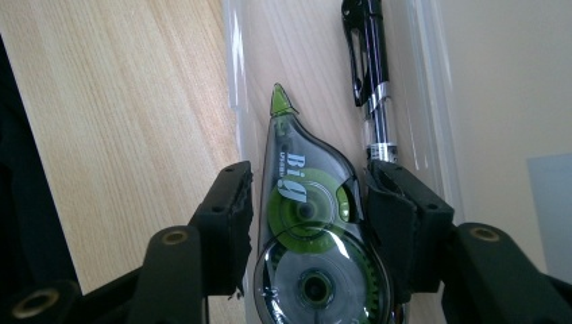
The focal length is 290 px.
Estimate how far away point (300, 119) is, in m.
0.126
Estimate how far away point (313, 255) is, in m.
0.086
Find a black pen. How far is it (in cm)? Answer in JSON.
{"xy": [362, 16], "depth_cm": 11.8}
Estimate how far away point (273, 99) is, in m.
0.099
